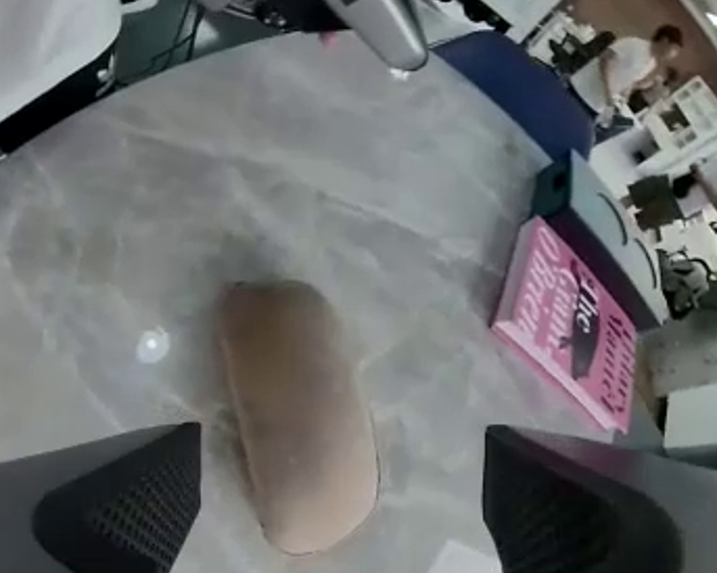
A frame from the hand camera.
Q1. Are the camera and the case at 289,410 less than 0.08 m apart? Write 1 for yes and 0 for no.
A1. 0

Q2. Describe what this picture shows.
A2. A gripper's two dark fingers reach over a grey marbled table holding a long brown rounded object, a pink book and a grey box, with a busy room and people in the background.

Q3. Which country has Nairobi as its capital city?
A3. Nairobi is the capital of Kenya.

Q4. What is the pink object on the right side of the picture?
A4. It is a book with a pink cover.

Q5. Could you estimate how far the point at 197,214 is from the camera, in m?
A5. 0.220 m.

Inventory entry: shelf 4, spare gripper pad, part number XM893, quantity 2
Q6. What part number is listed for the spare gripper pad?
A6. The part number is XM893.

